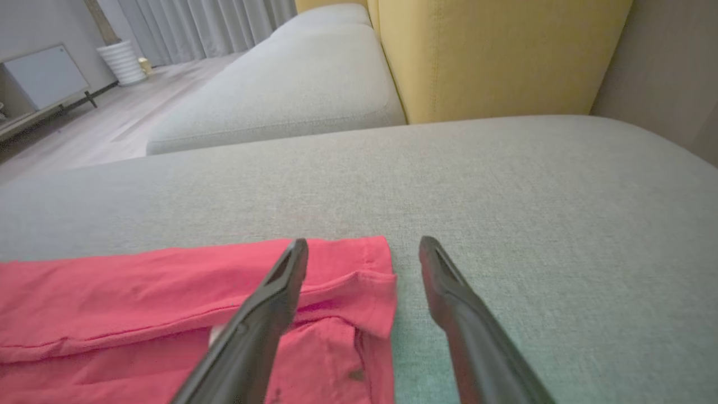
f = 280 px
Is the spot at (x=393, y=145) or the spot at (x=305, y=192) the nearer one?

The spot at (x=305, y=192)

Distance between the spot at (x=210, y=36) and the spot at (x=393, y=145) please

About 397.9 cm

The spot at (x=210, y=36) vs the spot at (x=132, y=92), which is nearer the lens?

The spot at (x=132, y=92)

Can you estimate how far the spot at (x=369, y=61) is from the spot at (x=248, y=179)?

About 62.0 cm

